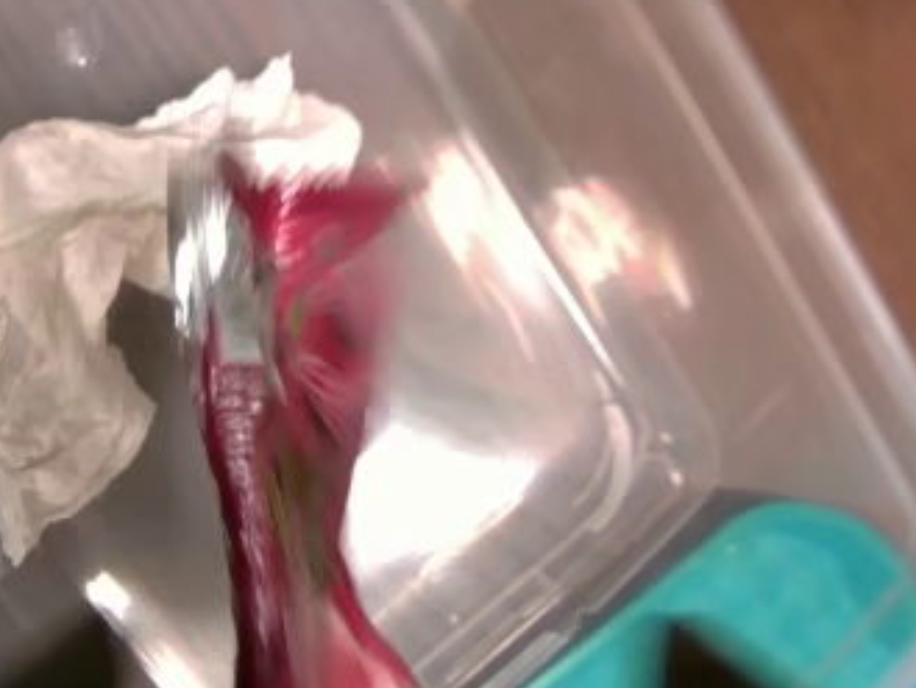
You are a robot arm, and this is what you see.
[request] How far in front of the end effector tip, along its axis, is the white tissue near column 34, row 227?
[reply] About 5.2 inches
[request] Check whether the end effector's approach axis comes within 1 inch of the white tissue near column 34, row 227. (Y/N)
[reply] N
